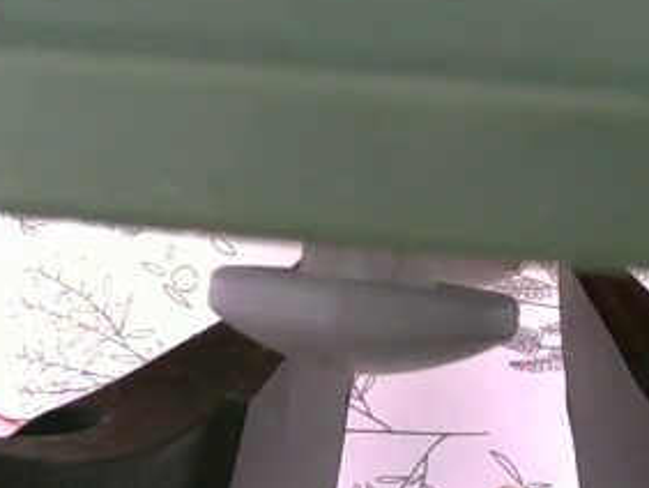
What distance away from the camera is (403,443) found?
0.252 metres

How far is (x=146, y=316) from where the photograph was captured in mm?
266

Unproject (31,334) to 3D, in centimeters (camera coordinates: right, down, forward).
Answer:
(-8.1, 2.5, 27.3)

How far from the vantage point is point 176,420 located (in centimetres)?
8.0

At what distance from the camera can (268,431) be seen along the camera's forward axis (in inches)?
3.40

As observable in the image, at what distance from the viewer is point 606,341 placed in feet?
0.319

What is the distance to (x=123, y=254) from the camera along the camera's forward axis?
268mm

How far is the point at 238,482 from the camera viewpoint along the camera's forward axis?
0.249 feet

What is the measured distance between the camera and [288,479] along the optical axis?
0.096 meters

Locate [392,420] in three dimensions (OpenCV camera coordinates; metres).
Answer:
(0.019, 0.047, 0.253)

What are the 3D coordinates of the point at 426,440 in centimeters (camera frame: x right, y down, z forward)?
(2.8, 5.3, 25.1)

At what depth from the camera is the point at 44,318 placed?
0.272 metres
